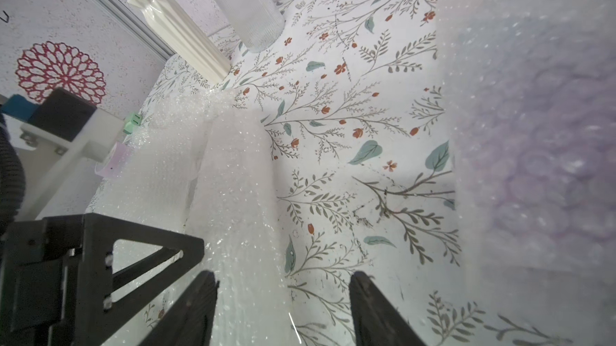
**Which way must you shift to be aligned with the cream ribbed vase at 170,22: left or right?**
Left

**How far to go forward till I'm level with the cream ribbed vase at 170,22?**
36.9 centimetres

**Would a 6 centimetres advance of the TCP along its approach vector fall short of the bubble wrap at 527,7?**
Yes

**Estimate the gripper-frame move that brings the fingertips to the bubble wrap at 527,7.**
14.1 centimetres to the right, 9.9 centimetres up, 9.3 centimetres forward

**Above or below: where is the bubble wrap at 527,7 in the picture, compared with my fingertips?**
Above

